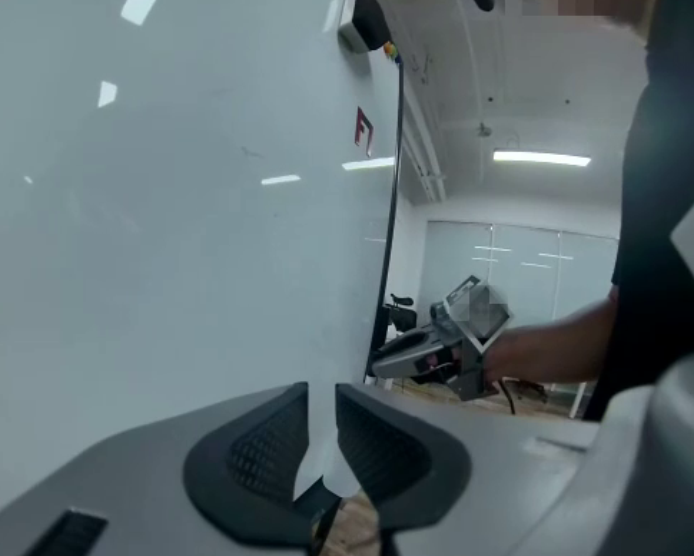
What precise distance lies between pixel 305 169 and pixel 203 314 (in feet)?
0.479

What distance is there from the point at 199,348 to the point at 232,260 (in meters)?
0.062

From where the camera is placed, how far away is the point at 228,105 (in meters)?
0.104

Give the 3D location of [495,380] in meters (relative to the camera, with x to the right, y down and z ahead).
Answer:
(0.215, 0.143, 0.267)

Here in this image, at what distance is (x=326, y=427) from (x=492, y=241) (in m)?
3.805

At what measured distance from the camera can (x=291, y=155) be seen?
16.1 cm

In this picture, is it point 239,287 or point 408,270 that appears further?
point 408,270

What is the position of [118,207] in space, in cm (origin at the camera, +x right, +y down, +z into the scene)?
(-10.6, -3.5, 6.6)

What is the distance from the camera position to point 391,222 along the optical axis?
1.280 ft

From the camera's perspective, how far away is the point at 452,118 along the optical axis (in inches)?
96.88

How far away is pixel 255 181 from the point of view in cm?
13.6

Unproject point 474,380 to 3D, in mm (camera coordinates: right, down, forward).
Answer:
(180, 140, 269)

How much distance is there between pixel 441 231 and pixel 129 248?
12.932 feet

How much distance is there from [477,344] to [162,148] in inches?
13.27

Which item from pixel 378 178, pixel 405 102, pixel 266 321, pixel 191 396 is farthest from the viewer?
pixel 405 102

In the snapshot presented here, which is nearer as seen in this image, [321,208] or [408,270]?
[321,208]

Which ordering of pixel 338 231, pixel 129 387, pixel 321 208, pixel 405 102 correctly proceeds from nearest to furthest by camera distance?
1. pixel 129 387
2. pixel 321 208
3. pixel 338 231
4. pixel 405 102

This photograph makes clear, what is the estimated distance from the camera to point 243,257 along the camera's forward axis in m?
0.137

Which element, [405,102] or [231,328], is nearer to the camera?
[231,328]

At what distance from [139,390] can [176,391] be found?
24mm

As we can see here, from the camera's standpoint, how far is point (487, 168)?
10.046ft

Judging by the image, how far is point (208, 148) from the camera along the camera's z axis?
3.97 inches

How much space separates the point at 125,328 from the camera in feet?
0.244
